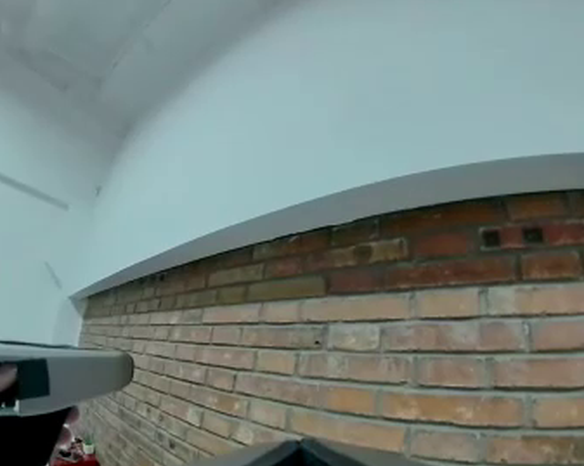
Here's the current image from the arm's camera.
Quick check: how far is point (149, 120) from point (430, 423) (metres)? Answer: Looks like 2.281 metres.
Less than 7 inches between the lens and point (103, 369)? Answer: Yes
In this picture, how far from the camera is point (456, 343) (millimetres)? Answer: The depth is 341 millimetres.
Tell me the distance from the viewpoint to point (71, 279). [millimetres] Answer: I'd say 1559 millimetres.
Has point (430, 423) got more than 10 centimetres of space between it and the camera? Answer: Yes
